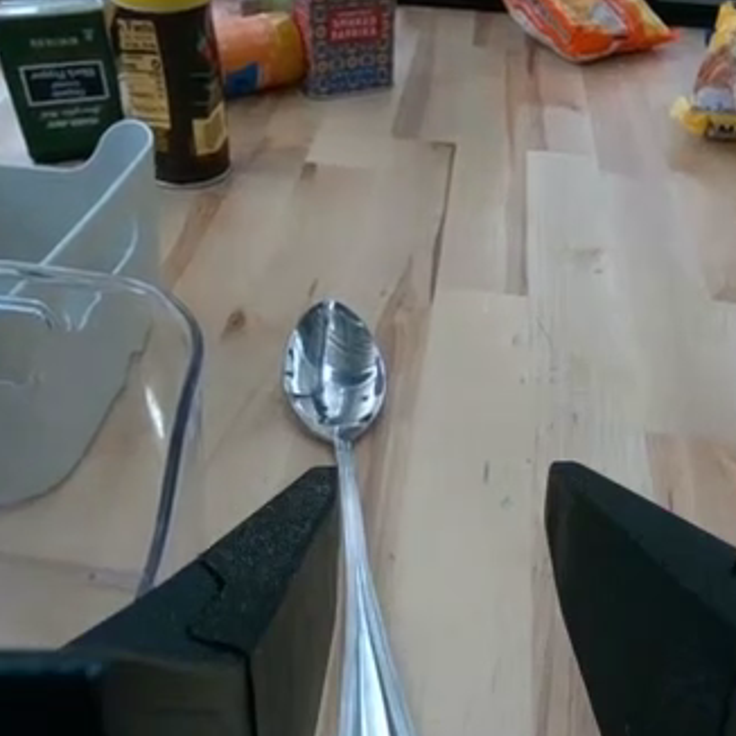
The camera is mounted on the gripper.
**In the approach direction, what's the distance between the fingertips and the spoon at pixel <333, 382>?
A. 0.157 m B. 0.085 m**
A.

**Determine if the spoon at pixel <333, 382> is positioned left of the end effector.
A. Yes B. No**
A.

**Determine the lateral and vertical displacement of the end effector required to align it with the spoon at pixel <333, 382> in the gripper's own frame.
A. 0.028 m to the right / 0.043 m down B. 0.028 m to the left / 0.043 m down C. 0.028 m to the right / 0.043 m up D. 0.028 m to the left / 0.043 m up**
B.

